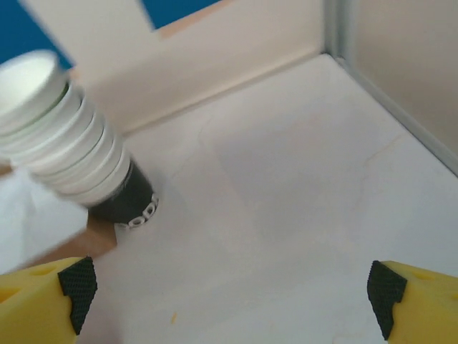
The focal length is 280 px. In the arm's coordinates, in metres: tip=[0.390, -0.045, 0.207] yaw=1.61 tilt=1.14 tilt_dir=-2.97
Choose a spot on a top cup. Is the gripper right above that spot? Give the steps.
Top cup: pixel (32, 77)
Spot straight below the gripper: below the image
Gap right in the image ≈ -0.188 m
Gap up in the image ≈ 0.189 m
Image right, in the arm's axes = (cos(yaw), sin(yaw)) = (cos(1.61), sin(1.61)) = (-0.039, 0.999)
Image up, in the arm's axes = (-sin(yaw), cos(yaw)) = (-0.999, -0.039)
Move = gap right × image right + gap up × image up = -0.188 × (-0.039, 0.999) + 0.189 × (-0.999, -0.039) = (-0.181, -0.195) m
Goal = tip + move = (0.390, -0.045) + (-0.181, -0.195) = (0.209, -0.240) m
Length of the move = √((-0.181)² + (-0.195)²) = 0.266 m
Lined up (within 0.02 m)? 0.266 ≥ 0.02, so no
